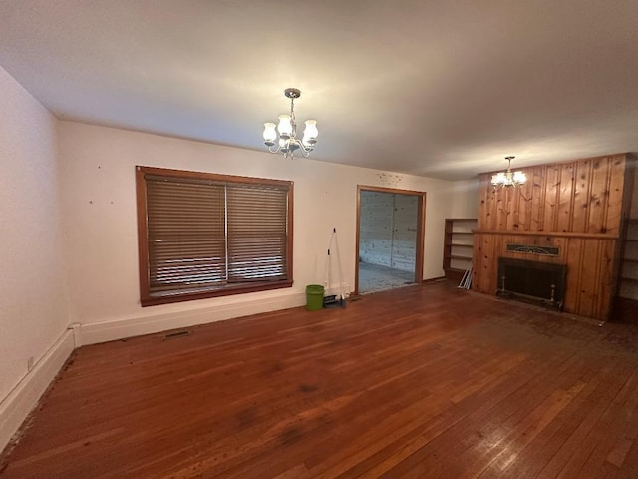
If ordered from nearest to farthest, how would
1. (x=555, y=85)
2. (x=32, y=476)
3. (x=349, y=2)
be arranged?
(x=349, y=2)
(x=32, y=476)
(x=555, y=85)

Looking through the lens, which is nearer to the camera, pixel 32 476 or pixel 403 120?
pixel 32 476

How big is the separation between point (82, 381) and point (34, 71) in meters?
2.45

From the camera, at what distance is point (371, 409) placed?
79.4 inches

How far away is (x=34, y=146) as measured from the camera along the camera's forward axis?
2.27m

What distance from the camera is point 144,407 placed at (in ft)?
6.63

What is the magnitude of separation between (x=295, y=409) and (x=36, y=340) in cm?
221

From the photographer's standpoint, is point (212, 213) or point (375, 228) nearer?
point (212, 213)

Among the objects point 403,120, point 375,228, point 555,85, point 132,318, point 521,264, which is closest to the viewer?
point 555,85

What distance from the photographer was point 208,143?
3539 mm

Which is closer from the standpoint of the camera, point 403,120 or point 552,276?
point 403,120

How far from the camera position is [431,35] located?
1.44m

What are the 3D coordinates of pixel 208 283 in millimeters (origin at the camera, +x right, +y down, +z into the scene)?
(-1537, 619, 3715)

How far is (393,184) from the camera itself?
5.53 meters

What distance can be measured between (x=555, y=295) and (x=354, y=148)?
410 centimetres

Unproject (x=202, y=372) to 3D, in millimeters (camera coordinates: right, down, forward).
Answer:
(-1085, 1243, 2486)

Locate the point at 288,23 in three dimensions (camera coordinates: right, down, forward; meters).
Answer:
(-0.16, -1.11, 1.36)

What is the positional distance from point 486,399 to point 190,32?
3.25 metres

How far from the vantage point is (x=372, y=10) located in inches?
50.1

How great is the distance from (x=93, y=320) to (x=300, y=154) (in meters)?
3.43

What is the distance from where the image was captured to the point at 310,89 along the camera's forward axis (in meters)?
2.05

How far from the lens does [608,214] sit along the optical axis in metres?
3.87

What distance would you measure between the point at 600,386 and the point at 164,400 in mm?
3719
